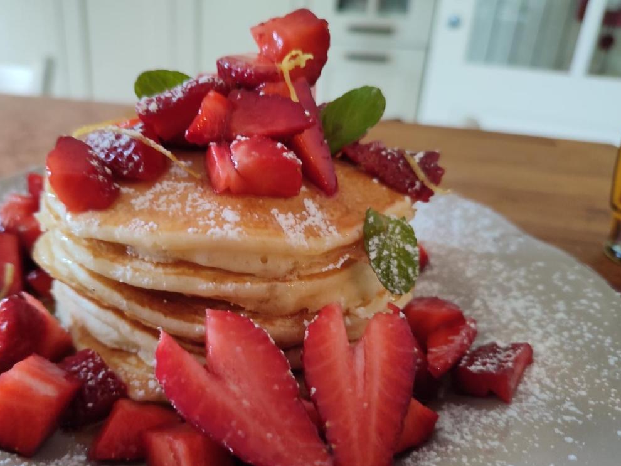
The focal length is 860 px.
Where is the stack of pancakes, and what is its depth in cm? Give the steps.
Pixel: (209, 263)
Edge pixels: (55, 283), (410, 214)
Apparent span = sqrt((410 - 55)**2 + (283 - 214)**2) = 362 px
True span ~ 9.9 cm
Distance = focal length * true span / apparent span = 860 * 9.9 / 362 = 23.5 cm
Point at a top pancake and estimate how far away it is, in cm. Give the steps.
Pixel: (233, 217)
Edge pixels: (59, 217), (411, 211)
Apparent span = sqrt((411 - 59)**2 + (217 - 211)**2) = 352 px
True span ~ 9.3 cm
Distance = focal length * true span / apparent span = 860 * 9.3 / 352 = 22.7 cm
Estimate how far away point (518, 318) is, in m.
0.267
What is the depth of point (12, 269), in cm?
28.3
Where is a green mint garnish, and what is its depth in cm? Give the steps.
Pixel: (391, 251)
Edge pixels: (370, 207), (406, 291)
Apparent span = sqrt((406 - 370)**2 + (291 - 207)**2) = 91 px
True span ~ 2.5 cm
Distance = focal length * true span / apparent span = 860 * 2.5 / 91 = 23.6 cm
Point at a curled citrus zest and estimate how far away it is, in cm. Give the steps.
Pixel: (291, 64)
Edge pixels: (290, 98), (297, 49)
Apparent span = sqrt((297 - 290)**2 + (98 - 49)**2) = 49 px
True span ~ 1.5 cm
Distance = focal length * true span / apparent span = 860 * 1.5 / 49 = 26.3 cm
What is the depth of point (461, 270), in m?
0.302
